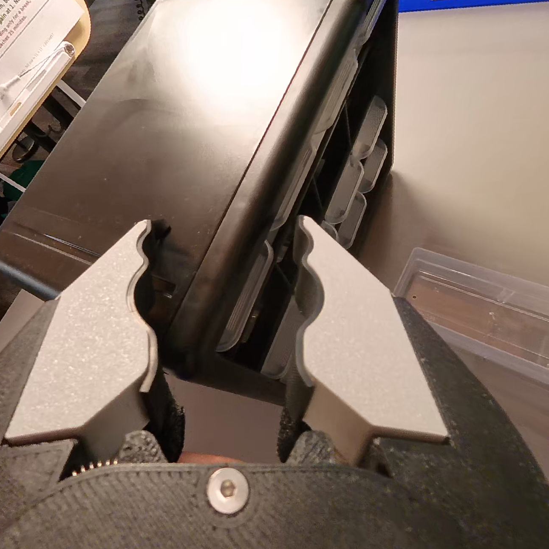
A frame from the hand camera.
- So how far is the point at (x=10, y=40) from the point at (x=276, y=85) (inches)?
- 15.0 in
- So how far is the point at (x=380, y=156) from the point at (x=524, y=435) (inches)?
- 9.4 in
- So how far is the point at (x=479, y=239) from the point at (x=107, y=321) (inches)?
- 13.1 in
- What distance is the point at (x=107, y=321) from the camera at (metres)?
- 0.080 m
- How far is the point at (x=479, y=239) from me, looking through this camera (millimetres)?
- 328 mm
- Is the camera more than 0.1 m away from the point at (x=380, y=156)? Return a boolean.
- True
